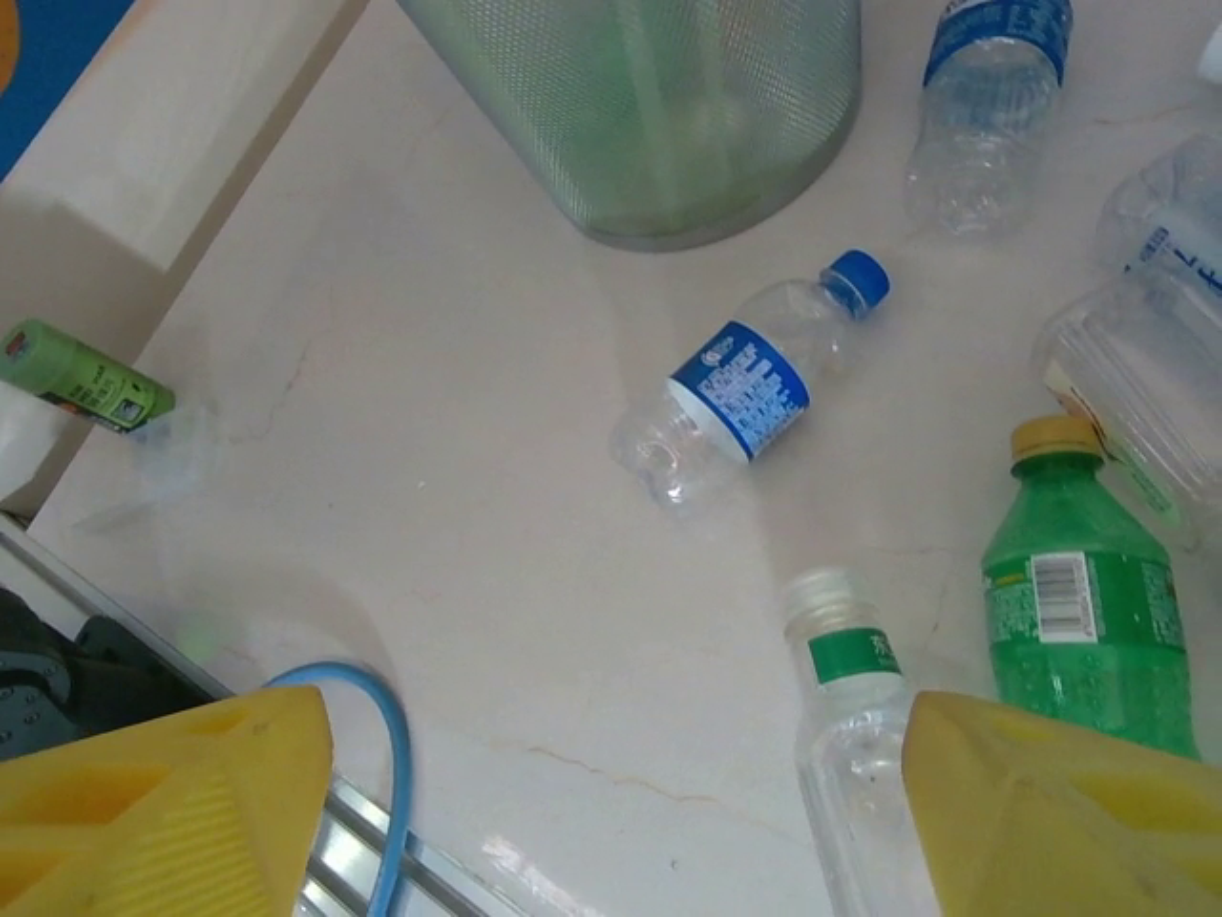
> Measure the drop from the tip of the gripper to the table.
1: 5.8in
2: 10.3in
2
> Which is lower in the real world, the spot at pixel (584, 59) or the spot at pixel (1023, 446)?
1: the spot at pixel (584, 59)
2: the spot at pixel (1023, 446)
2
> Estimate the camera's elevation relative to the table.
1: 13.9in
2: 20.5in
1
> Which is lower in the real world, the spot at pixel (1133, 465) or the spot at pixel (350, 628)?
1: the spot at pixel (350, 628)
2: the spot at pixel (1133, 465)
1
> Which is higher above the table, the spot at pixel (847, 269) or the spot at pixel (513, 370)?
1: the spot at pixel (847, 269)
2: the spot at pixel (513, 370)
1
